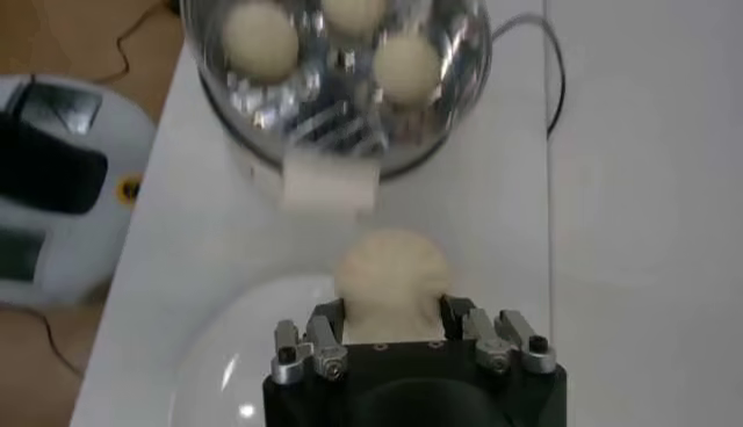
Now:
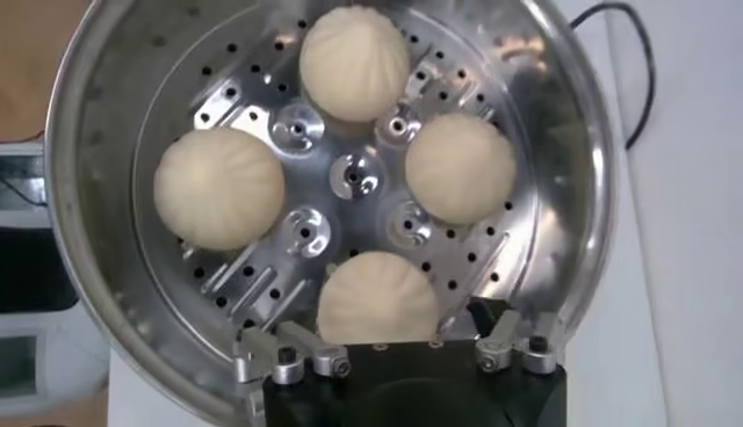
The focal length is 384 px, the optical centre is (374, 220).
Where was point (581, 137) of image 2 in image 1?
[477, 49]
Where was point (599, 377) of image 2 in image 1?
[504, 289]
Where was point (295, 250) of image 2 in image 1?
[298, 92]
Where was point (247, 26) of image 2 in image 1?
out of view
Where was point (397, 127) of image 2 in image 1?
[375, 42]
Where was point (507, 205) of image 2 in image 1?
[436, 102]
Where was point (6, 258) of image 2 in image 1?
[45, 157]
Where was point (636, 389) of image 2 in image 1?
[531, 305]
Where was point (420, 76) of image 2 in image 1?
[395, 19]
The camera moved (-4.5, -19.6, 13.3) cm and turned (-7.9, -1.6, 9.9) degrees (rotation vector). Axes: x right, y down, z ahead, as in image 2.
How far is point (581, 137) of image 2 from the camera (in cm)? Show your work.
Match in image 1: (477, 49)
Lens distortion: small
With the camera's turn undone = (477, 49) rotated by (7.9, 1.6, -9.9) degrees = (459, -38)
Disparity in y = -38 - 137 = -175 px
Pixels from centre = -38 - 220 = -258 px
Depth = (focal length × move down - pixels from centre × move ahead) / disparity = (384 × (-19.6) - (-258) × 13.3) / (-175) = (-7526.4 - (-3431.4)) / (-175) = -4095 / (-175) = 23.4 cm
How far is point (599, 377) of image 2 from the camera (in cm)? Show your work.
Match in image 1: (504, 289)
Lens distortion: small
With the camera's turn undone = (504, 289) rotated by (7.9, 1.6, -9.9) degrees = (520, 212)
Disparity in y = 212 - 377 = -165 px
Pixels from centre = 212 - 220 = -8 px
Depth = (focal length × move down - pixels from centre × move ahead) / disparity = (384 × (-19.6) - (-8) × 13.3) / (-165) = (-7526.4 - (-106.4)) / (-165) = -7420 / (-165) = 45.0 cm
